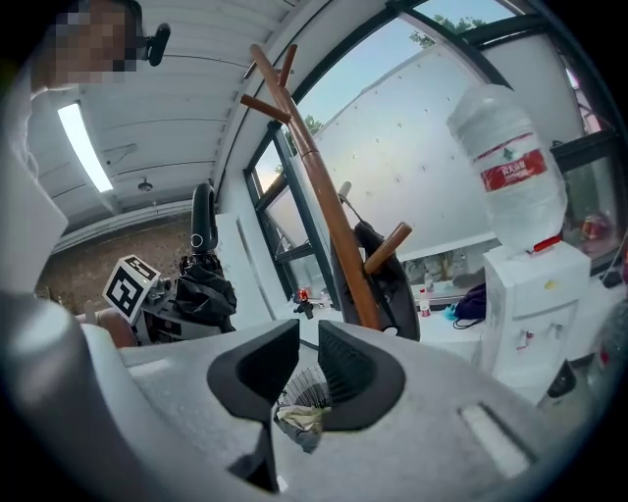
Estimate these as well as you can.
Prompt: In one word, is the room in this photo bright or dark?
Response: bright

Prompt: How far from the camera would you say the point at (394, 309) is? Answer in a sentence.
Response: The point at (394, 309) sits about 8.2 inches away.

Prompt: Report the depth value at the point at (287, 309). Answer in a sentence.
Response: It's roughly 73.1 inches from the lens.

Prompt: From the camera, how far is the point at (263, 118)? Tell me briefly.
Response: Roughly 52.2 inches from the viewpoint.

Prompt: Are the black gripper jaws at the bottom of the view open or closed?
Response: open, with a gap

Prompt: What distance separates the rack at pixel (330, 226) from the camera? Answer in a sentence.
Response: It's about 8.3 inches away.

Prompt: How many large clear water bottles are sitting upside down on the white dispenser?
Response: There is one large water bottle on the dispenser.

